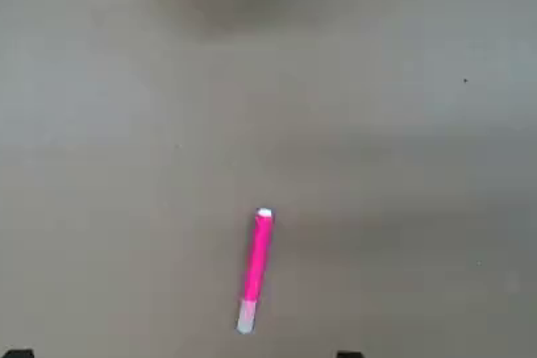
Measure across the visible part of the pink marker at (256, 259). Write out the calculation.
Physical span ~ 13.6 cm
Edges: (244, 333), (266, 208)
Apparent span = sqrt((266 - 244)**2 + (333 - 208)**2) = 127 px
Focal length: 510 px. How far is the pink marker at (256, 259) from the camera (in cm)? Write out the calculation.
Distance = focal length * physical span / apparent span = 510 * 13.6 / 127 = 54.6 cm
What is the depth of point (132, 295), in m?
0.542
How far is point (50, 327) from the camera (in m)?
0.545
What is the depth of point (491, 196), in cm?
53.2
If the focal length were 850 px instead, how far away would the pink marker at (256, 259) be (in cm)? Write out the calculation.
Distance = focal length * physical span / apparent span = 850 * 13.6 / 127 = 91.0 cm
